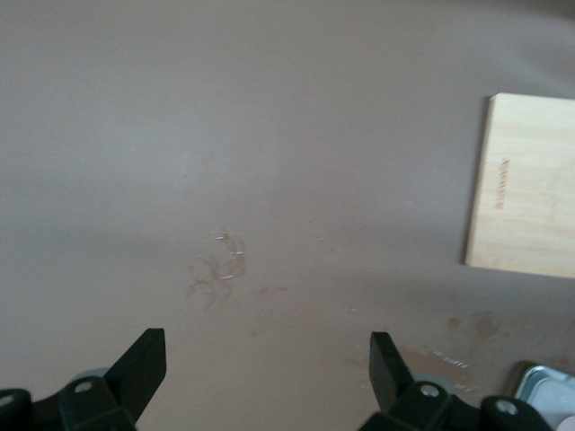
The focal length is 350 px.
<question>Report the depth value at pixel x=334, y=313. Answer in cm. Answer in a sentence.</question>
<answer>Seen from the camera, pixel x=334, y=313 lies at a depth of 51.8 centimetres.</answer>
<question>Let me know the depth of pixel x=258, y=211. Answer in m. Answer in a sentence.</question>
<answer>The z-distance from the camera to pixel x=258, y=211 is 0.513 metres.</answer>
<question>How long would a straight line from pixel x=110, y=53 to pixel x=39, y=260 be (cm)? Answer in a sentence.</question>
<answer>The 3D distance between pixel x=110, y=53 and pixel x=39, y=260 comes to 33.4 centimetres.</answer>
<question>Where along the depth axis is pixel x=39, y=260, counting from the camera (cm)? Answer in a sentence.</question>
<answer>The distance between the lens and pixel x=39, y=260 is 53.6 centimetres.</answer>
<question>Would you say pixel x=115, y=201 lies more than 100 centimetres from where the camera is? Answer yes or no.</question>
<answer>no</answer>
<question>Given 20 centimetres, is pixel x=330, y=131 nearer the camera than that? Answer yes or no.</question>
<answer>no</answer>
